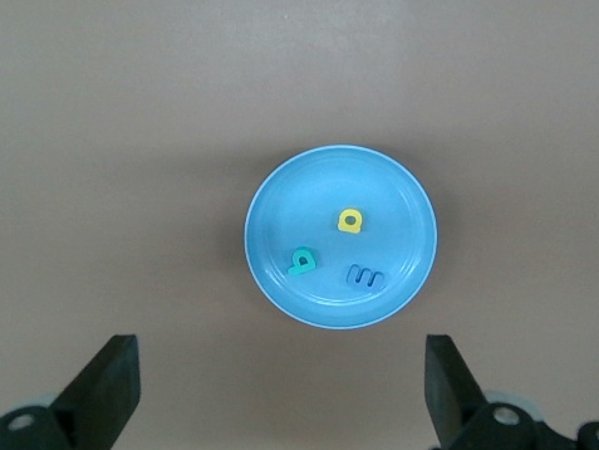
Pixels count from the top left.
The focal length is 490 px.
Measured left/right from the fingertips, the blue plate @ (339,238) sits 3.7 centimeters right.
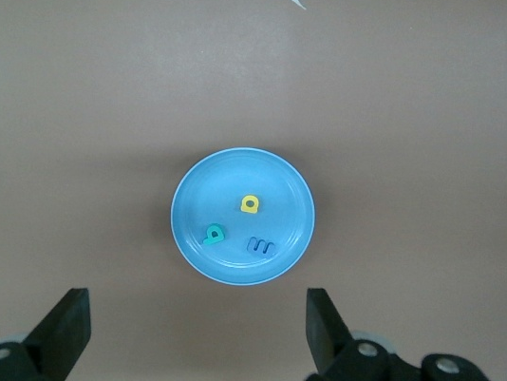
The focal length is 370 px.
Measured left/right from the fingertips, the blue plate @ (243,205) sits 3.9 centimeters right.
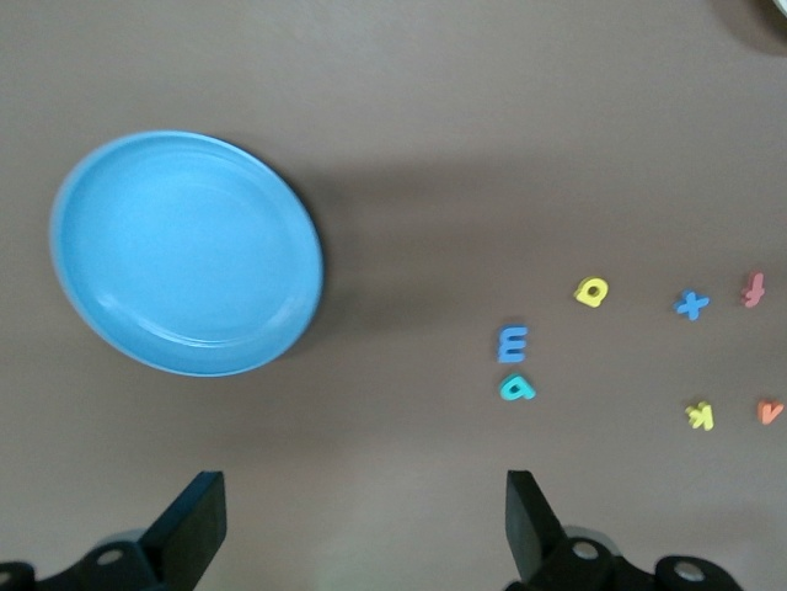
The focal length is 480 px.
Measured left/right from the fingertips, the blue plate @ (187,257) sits 15.9 centimeters left.
